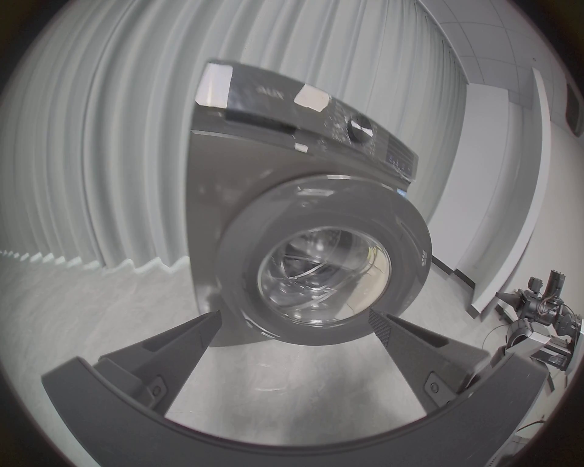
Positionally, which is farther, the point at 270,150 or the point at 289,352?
the point at 289,352

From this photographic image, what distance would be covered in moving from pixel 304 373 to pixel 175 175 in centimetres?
101.8

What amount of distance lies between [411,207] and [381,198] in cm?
6.2

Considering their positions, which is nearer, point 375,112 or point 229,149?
point 229,149

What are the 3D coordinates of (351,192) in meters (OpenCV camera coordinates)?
(0.089, -0.060, 0.223)

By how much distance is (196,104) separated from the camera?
0.165m

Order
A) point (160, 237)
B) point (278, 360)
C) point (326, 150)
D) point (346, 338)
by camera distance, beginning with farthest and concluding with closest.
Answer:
1. point (160, 237)
2. point (278, 360)
3. point (346, 338)
4. point (326, 150)

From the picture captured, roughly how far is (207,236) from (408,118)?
153.2cm

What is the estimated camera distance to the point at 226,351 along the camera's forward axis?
1.687 ft

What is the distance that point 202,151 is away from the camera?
0.688 feet

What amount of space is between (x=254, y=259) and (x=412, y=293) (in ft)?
1.199

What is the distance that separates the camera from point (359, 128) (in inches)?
10.31

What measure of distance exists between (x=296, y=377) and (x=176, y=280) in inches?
29.84

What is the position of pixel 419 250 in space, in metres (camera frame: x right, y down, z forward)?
(0.247, 0.034, 0.255)

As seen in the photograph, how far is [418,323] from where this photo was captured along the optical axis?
32.62 inches

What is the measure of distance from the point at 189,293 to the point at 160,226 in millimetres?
372

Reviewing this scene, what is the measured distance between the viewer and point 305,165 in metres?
0.282

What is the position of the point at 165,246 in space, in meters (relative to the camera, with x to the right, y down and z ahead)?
(-0.682, 0.070, 0.719)

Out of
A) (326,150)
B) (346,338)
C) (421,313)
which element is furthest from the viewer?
(421,313)

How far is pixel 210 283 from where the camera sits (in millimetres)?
339

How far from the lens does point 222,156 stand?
0.225 meters

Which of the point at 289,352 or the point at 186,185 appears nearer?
the point at 186,185

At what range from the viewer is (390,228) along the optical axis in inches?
9.73
